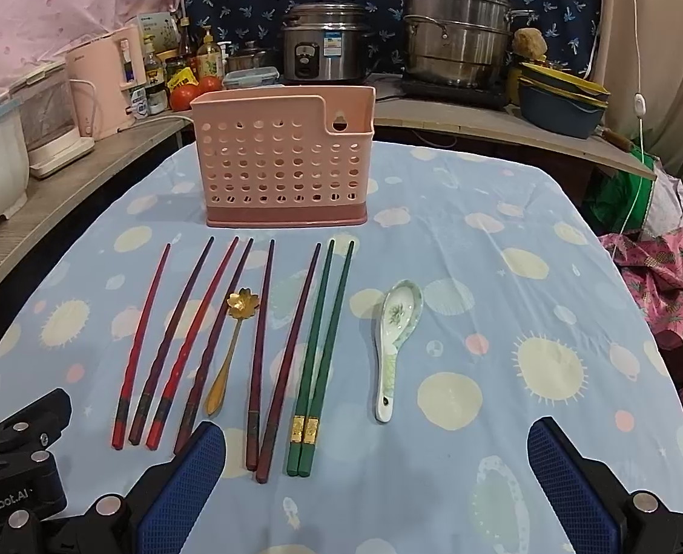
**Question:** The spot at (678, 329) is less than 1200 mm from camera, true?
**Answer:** Yes.

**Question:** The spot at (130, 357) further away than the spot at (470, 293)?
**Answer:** No.

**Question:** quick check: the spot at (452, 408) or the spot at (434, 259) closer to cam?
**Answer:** Should be the spot at (452, 408).

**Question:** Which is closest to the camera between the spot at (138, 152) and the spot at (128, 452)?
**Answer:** I'd say the spot at (128, 452).

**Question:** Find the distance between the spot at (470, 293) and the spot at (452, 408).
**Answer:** Looks like 125 mm.

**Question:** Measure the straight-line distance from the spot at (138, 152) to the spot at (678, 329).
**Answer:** approx 1110 mm

